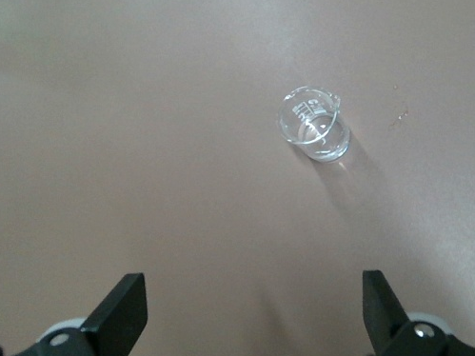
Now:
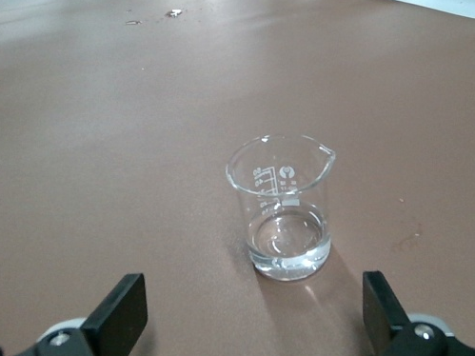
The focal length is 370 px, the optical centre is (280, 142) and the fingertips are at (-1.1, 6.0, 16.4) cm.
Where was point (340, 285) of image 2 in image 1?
[358, 158]
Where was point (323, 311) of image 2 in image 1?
[351, 176]
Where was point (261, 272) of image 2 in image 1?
[313, 159]
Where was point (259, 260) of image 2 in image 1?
[311, 153]
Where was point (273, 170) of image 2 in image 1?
[304, 103]
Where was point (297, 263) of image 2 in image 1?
[334, 154]
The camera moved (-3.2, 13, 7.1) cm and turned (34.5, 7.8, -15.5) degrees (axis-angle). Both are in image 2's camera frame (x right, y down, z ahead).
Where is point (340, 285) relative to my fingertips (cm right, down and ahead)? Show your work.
Same point in image 1: (358, 158)
Lens distortion: small
Without the rotation = (358, 158) rotated by (-34.5, -7.8, 15.5) degrees = (274, 435)
Disparity in y = 435 - 285 = 150 px
Pixels from centre = 435 - 142 = 293 px
Depth = (focal length * move down - pixels from centre * move ahead) / disparity = (370 * 13 - 293 * 7.1) / 150 = (4810 - 2080.3) / 150 = 2729.7 / 150 = 18.2 cm
Right of the camera = (x - centre x) * depth / focal length = (340 - 280) * 18.2 / 370 = 3.0 cm
Down from the camera = (y - centre y) * depth / focal length = (285 - 142) * 18.2 / 370 = 7.0 cm
Offset = (right, down, depth) - fingertips = (3.0, 7.0, 18.2) - (-1.1, 6.0, 16.4) = (4.1, 1.0, 1.8) cm
Between the fingers? no
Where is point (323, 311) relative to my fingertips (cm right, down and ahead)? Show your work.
Same point in image 1: (351, 176)
Lens distortion: small
Without the rotation = (351, 176) rotated by (-34.5, -7.8, 15.5) degrees = (261, 462)
Disparity in y = 462 - 311 = 151 px
Pixels from centre = 462 - 142 = 320 px
Depth = (focal length * move down - pixels from centre * move ahead) / disparity = (370 * 13 - 320 * 7.1) / 151 = (4810 - 2272) / 151 = 2538 / 151 = 16.8 cm
Right of the camera = (x - centre x) * depth / focal length = (323 - 280) * 16.8 / 370 = 2.0 cm
Down from the camera = (y - centre y) * depth / focal length = (311 - 142) * 16.8 / 370 = 7.7 cm
Offset = (right, down, depth) - fingertips = (2.0, 7.7, 16.8) - (-1.1, 6.0, 16.4) = (3.1, 1.7, 0.4) cm
Between the fingers? no
